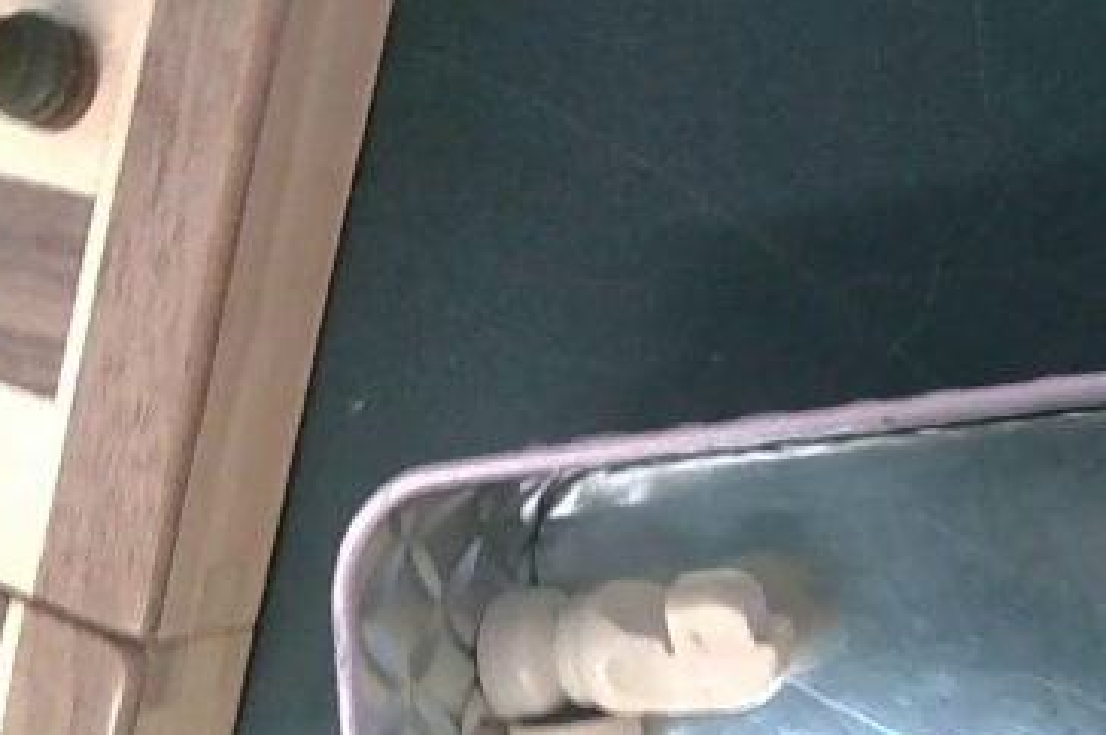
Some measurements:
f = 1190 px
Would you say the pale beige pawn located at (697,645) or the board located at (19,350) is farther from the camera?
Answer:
The board
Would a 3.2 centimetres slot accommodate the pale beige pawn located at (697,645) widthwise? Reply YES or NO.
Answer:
YES
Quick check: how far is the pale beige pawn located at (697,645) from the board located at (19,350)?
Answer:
About 109 millimetres
